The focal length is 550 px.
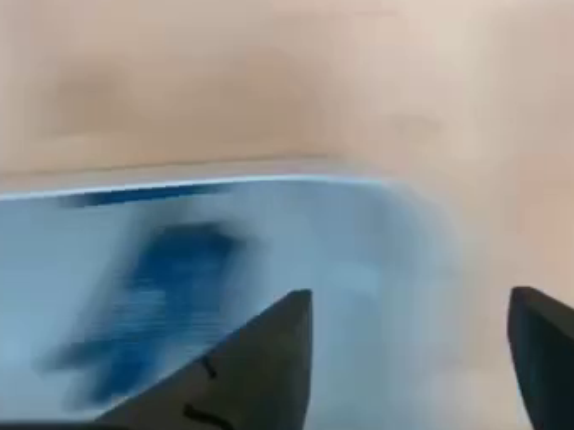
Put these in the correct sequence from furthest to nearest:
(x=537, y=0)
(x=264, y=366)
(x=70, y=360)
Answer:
(x=70, y=360)
(x=537, y=0)
(x=264, y=366)

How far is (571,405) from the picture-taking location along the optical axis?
0.075 metres

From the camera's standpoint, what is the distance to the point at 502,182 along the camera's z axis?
0.232 m

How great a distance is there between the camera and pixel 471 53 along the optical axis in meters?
0.216

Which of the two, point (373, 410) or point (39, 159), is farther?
point (373, 410)

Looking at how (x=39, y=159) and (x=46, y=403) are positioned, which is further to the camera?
(x=46, y=403)

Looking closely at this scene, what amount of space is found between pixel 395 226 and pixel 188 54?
11.0cm

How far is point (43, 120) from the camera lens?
0.726ft

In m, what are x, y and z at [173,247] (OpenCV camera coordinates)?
(-0.047, 0.013, 0.237)

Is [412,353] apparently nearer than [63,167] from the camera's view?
No

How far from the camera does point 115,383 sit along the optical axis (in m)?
0.253

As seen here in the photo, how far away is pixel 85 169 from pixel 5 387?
0.346 feet

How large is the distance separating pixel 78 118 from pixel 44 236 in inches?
2.01

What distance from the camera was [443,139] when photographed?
226mm

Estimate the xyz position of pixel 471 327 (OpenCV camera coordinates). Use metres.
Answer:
(0.089, 0.054, 0.251)

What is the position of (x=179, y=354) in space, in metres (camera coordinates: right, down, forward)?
(-0.047, 0.063, 0.251)

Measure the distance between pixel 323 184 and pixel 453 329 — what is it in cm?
9.5

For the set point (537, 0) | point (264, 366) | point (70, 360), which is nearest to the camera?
point (264, 366)

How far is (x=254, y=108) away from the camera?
0.221 m

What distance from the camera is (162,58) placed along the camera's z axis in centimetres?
21.5

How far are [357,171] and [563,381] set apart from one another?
0.519 ft

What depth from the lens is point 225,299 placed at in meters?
0.244

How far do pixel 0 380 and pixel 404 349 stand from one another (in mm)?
179
